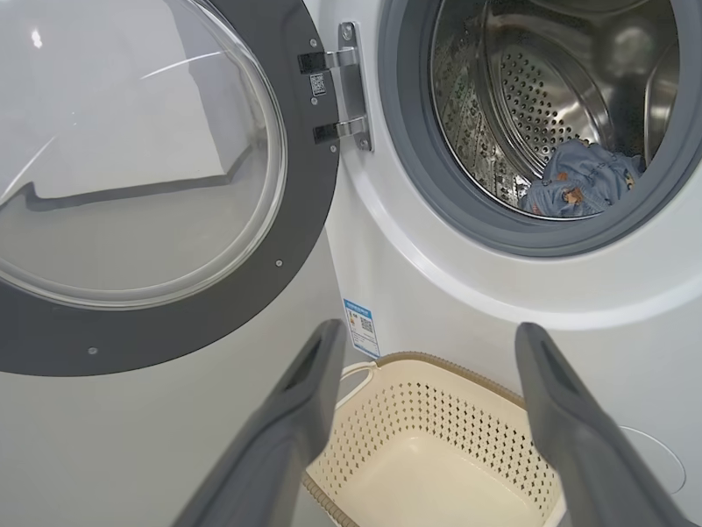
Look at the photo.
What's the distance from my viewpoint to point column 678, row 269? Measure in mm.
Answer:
327 mm
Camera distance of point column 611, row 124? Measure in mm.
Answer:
612 mm
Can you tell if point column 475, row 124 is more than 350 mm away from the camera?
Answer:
yes
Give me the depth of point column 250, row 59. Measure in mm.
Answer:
408 mm
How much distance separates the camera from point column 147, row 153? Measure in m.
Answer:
0.402 m
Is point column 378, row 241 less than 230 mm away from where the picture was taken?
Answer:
no
